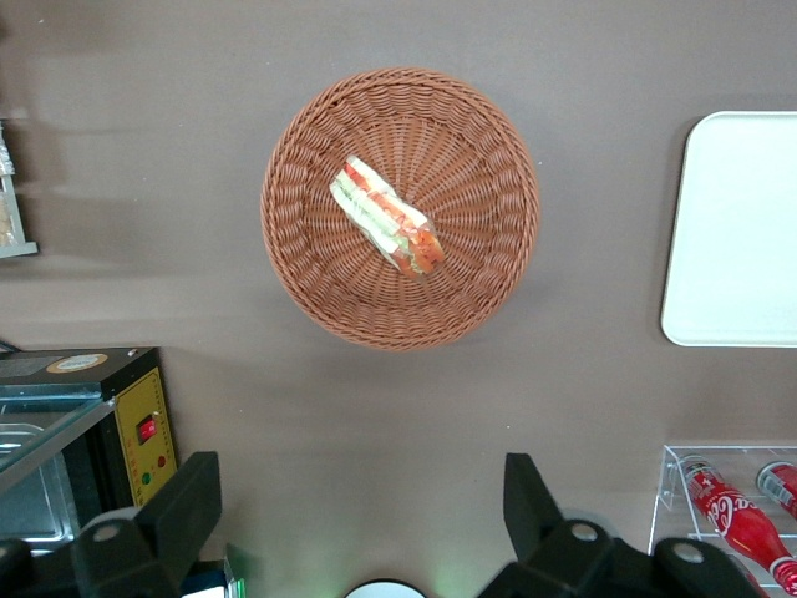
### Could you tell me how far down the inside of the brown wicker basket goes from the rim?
Approximately 4.9 centimetres.

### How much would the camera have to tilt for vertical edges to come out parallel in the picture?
Approximately 76°.

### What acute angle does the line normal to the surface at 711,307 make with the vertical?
Approximately 1°.

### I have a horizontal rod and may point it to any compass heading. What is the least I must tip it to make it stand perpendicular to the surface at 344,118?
Approximately 34°.

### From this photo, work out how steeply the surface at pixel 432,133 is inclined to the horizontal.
Approximately 3°.

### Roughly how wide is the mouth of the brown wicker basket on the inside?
Approximately 27.5 centimetres.

